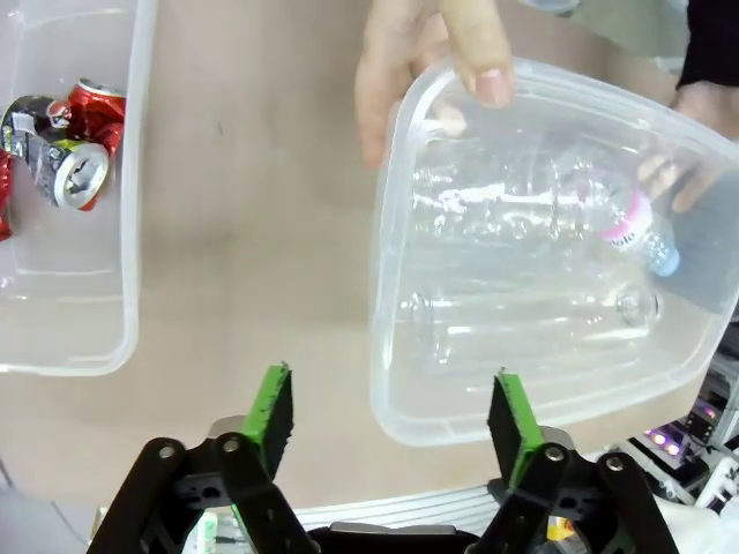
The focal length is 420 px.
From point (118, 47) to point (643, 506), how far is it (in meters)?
0.427

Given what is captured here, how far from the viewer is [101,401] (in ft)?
1.183

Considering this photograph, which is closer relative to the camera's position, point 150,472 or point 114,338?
point 150,472

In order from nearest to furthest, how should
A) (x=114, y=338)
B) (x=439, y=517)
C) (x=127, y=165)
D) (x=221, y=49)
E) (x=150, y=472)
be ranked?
(x=150, y=472), (x=127, y=165), (x=221, y=49), (x=114, y=338), (x=439, y=517)

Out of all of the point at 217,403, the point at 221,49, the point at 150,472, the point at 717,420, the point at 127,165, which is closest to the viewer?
the point at 150,472

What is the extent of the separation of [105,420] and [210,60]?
0.371 metres

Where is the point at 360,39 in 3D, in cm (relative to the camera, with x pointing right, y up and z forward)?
(-0.8, 21.4, 32.7)

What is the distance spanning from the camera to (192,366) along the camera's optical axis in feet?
1.235

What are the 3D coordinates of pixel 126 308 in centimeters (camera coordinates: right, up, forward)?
(-16.4, -1.7, 25.0)

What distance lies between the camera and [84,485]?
0.382 meters

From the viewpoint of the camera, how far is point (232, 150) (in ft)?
1.079

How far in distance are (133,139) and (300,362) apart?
0.853 feet

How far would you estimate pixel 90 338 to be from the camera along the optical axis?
0.341m

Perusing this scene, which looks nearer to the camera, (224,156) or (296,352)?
(224,156)

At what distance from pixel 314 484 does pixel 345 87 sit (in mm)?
429

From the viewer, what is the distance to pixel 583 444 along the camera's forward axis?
1.893 feet

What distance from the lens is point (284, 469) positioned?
1.447 feet

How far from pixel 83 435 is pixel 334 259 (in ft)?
1.123

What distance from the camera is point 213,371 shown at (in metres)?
0.383

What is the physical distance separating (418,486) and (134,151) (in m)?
0.494

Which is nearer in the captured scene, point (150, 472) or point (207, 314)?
point (150, 472)

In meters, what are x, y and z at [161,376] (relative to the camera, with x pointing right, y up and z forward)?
(-0.205, -0.092, 0.371)

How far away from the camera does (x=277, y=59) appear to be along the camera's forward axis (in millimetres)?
313
